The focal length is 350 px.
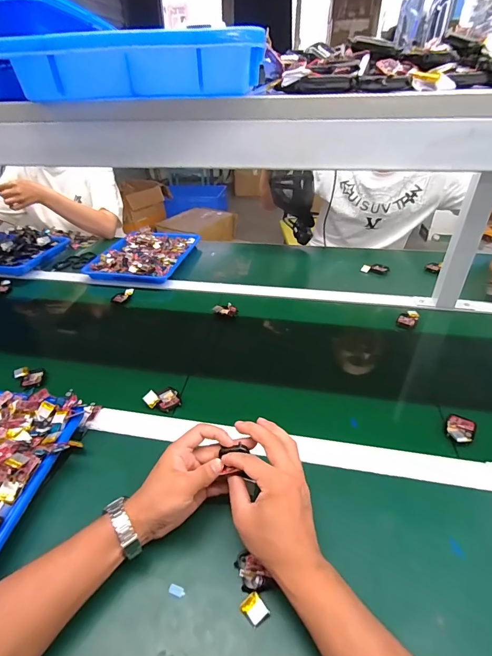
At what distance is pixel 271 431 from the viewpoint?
0.40 metres

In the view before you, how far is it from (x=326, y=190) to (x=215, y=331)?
1.970 feet

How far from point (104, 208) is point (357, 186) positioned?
0.78 metres

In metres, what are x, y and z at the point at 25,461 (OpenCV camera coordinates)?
(-0.272, 0.164, 0.427)

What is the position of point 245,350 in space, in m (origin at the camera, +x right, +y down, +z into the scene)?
(-0.004, 0.080, 1.267)

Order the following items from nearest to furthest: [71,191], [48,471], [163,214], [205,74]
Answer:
[205,74]
[48,471]
[71,191]
[163,214]

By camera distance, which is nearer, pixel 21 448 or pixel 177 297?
pixel 21 448

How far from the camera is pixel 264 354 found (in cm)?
128.4

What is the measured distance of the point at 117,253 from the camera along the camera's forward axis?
37.96 inches

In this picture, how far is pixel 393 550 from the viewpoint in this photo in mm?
387

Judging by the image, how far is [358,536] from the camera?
0.40m

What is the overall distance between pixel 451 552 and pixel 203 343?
105.6cm

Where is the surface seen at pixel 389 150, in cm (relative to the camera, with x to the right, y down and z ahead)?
(12.1, -15.1, 30.0)

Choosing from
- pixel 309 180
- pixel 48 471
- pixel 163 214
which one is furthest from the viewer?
pixel 163 214

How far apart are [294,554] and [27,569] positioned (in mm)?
246

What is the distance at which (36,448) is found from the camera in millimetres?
451

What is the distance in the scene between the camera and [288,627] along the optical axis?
33.7cm

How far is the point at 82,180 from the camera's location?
113.4 cm

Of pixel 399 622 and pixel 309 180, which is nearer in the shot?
pixel 399 622

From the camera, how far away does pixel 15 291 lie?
89.4cm

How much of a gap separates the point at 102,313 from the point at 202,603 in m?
1.25

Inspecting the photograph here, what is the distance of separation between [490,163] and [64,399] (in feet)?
1.89
